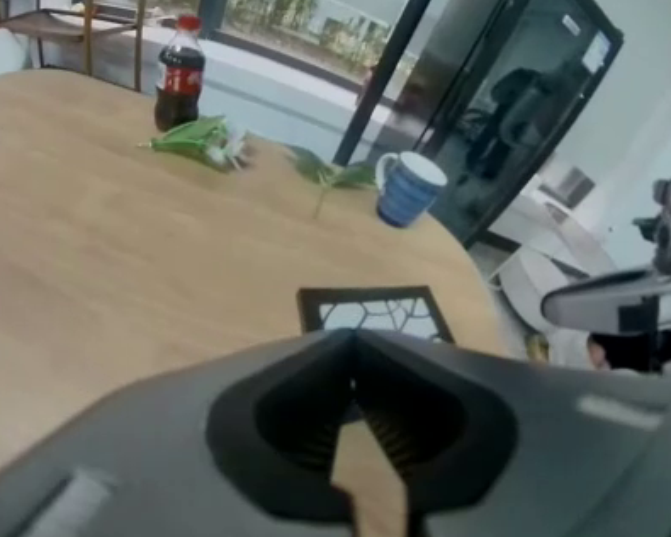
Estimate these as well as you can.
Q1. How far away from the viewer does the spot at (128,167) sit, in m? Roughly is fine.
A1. ~0.22m

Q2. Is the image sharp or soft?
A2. Soft and slightly blurry

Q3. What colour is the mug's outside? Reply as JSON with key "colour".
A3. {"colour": "blue"}

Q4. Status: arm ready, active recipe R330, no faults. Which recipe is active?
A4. R330

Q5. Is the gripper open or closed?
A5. Can't tell for certain

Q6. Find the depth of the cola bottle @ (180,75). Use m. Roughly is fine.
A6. ~0.21m

